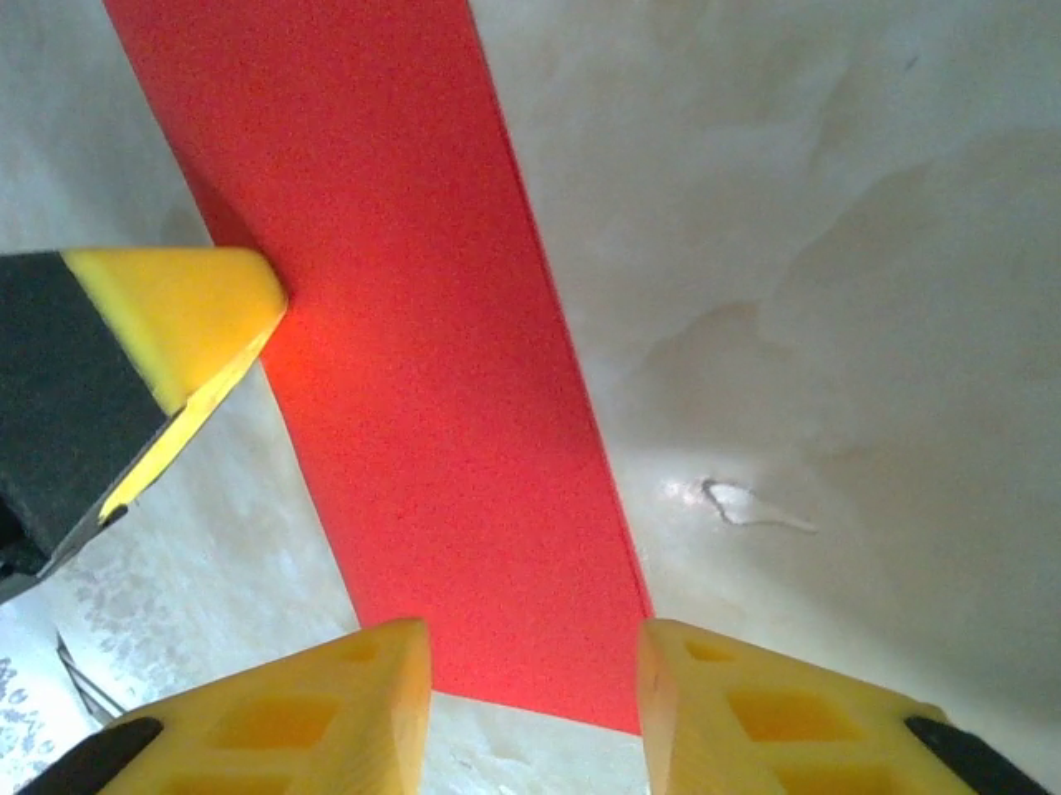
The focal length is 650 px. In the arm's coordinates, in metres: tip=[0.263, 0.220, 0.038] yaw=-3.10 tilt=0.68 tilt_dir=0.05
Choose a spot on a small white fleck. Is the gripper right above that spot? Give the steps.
Small white fleck: pixel (730, 502)
Where the gripper would land: (638, 550)
Error right in the picture ≈ 0.015 m
Error up in the picture ≈ 0.015 m
Picture right, in the arm's axes = (cos(yaw), sin(yaw)) = (cos(-3.10), sin(-3.10)) = (-0.999, -0.042)
Picture up, in the arm's axes = (-sin(yaw), cos(yaw)) = (0.042, -0.999)
Move = error right × picture right + error up × picture up = 0.015 × (-0.999, -0.042) + 0.015 × (0.042, -0.999) = (-0.014, -0.016) m
New position = tip + move = (0.263, 0.220) + (-0.014, -0.016) = (0.249, 0.204) m
Length of the move = √((-0.014)² + (-0.016)²) = 0.021 m
Lined up (within 0.02 m)? 0.021 ≥ 0.02, so no
